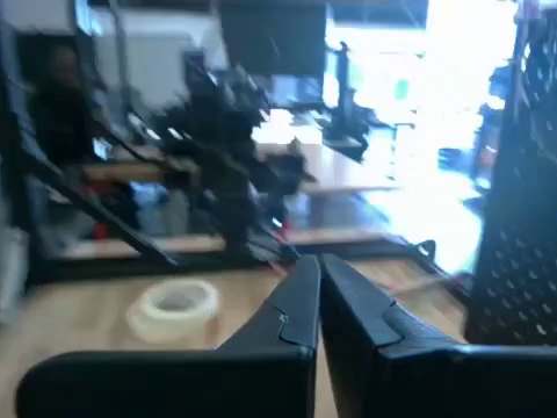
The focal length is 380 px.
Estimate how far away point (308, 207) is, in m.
2.127
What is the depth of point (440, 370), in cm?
3.7
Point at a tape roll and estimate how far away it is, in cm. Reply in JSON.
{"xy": [175, 307], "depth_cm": 57.7}
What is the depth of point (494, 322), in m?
0.454
